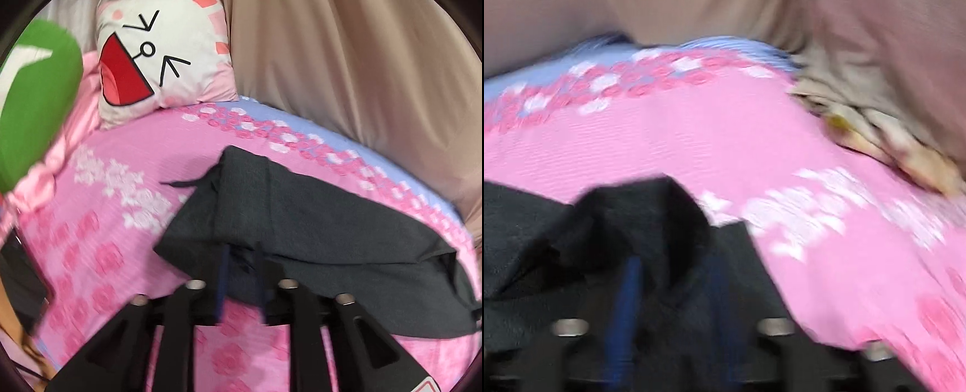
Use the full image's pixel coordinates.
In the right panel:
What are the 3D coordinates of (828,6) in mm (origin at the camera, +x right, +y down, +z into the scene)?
(128, -213, 339)

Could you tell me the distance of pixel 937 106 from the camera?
0.28m

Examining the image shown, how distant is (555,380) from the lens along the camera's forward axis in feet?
0.18

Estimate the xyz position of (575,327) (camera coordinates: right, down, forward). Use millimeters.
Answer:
(-35, 33, 73)

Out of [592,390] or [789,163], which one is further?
[789,163]

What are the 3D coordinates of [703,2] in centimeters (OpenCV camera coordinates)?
(-2.2, -25.6, 40.4)

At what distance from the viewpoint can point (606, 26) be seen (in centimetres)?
43.4

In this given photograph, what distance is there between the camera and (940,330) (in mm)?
150

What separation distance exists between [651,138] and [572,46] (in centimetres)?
29.3

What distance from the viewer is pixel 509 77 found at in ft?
1.38

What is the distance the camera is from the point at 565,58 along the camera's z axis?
1.465ft

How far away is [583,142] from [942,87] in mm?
345

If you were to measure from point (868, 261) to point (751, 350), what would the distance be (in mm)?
139

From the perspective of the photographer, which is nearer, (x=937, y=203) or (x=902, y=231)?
(x=902, y=231)

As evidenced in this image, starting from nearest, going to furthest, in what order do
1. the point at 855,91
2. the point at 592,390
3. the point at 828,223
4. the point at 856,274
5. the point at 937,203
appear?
the point at 592,390, the point at 856,274, the point at 828,223, the point at 937,203, the point at 855,91

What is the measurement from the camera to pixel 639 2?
38.4cm

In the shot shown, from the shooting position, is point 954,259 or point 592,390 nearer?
point 592,390

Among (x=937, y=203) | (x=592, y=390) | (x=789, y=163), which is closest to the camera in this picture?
(x=592, y=390)

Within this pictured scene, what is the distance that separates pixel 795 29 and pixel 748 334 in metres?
0.48

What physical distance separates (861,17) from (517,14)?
43.8cm

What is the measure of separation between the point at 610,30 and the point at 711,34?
14.9cm

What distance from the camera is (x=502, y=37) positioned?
1.232 feet

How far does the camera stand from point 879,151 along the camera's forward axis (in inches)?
12.72
